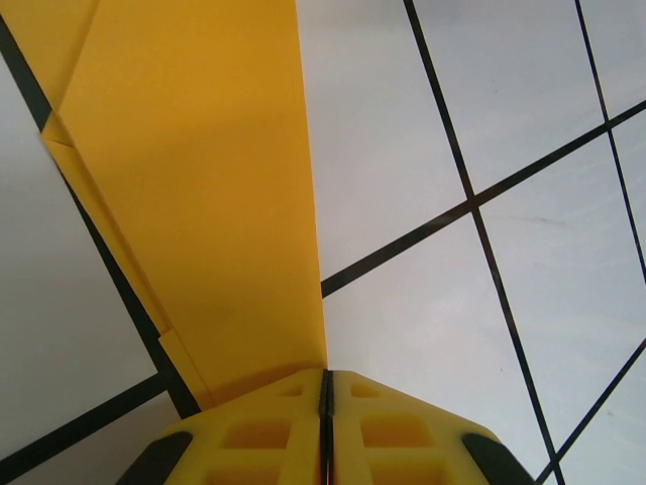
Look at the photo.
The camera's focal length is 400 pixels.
Q: Measure the straight-line distance from the spot at (618,190) to the spot at (292,99). In cm, please.
A: 16.3
Q: Would the paper at (203,182) be farther from the viewpoint than the spot at (618,190)?
A: No.
Q: What is the distance between the paper at (203,182) and the spot at (346,422), measured point to point? In cm, please.
A: 5.4
Q: I need the actual distance from the spot at (28,315) to the spot at (105,449), not the on-screen one. In cm, please.
A: 2.8
Q: Please give distance of the spot at (155,155) from the spot at (243,319). In cm, please.
A: 3.8
Q: Compute the depth of the spot at (292,99) in camera coordinates. In cm, please.
A: 9.3
